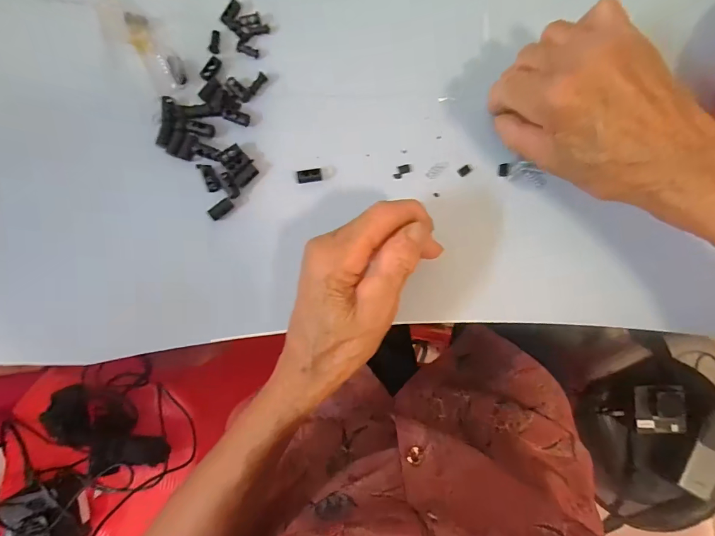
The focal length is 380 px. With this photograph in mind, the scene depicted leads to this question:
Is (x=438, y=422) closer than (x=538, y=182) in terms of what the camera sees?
No

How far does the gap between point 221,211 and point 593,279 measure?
0.264m

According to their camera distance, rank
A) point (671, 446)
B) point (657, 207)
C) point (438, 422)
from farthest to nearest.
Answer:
point (671, 446)
point (438, 422)
point (657, 207)

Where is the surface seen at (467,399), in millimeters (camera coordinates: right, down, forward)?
(114, 136, 397)

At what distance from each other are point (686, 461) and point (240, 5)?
832mm

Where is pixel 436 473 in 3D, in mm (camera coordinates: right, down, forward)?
(62, 161, 299)

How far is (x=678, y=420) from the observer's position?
1.974 feet

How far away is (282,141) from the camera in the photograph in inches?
10.94

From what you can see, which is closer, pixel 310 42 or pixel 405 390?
pixel 310 42

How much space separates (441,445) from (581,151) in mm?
240

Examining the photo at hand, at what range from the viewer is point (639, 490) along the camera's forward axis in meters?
0.628

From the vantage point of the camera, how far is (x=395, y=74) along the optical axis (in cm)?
28.9

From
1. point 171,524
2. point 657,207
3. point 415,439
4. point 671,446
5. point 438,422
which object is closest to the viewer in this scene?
point 657,207

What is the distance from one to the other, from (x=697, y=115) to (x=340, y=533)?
0.294 metres

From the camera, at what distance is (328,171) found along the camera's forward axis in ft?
0.909

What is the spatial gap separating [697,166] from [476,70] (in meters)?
0.157

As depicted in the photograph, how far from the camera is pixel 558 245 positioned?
0.273 meters

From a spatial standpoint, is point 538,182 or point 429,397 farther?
point 429,397

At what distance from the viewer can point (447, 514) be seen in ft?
0.873

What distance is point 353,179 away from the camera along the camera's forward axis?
278mm

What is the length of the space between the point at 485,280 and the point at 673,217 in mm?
111

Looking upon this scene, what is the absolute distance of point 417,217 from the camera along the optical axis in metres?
0.224

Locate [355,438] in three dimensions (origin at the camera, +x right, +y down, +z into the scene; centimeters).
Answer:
(-0.1, 16.2, 36.3)
